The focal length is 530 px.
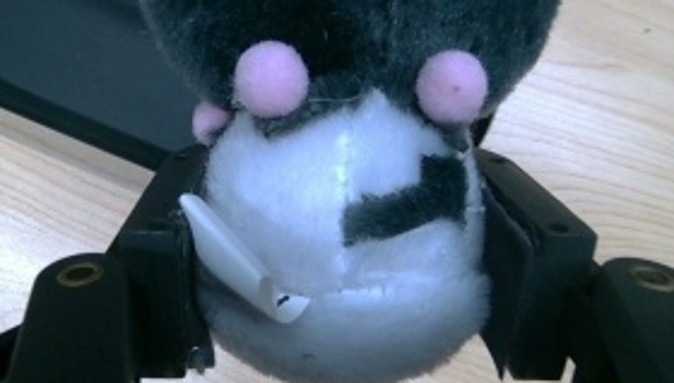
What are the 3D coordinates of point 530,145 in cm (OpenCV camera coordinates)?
(9.5, -2.3, 26.8)

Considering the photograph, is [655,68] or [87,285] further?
[655,68]

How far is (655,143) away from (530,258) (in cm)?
24.2

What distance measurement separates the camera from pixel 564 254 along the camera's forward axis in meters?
0.075

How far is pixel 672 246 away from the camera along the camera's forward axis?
276 mm

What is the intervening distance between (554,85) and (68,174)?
24.3cm

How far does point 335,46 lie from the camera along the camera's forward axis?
0.068 m

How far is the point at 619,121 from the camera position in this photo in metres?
0.274

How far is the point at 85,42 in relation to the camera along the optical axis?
237mm

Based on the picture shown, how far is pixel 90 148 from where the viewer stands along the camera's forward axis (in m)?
0.241

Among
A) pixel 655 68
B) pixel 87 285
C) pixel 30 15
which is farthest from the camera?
pixel 655 68

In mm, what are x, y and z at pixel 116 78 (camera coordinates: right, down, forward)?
(-105, -54, 239)

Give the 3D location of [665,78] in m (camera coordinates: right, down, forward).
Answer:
(0.166, -0.058, 0.277)

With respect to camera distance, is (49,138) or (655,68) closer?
(49,138)

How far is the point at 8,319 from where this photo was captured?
235 millimetres

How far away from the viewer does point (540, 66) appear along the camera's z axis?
0.269 m

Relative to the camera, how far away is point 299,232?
7.2 centimetres

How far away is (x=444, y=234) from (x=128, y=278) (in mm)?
45

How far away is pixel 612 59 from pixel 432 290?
0.811 ft

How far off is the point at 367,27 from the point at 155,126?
0.648 feet

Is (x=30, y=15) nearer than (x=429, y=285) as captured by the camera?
No

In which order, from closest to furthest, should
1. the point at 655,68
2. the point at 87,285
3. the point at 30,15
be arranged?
the point at 87,285 → the point at 30,15 → the point at 655,68

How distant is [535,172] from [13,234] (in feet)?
0.836
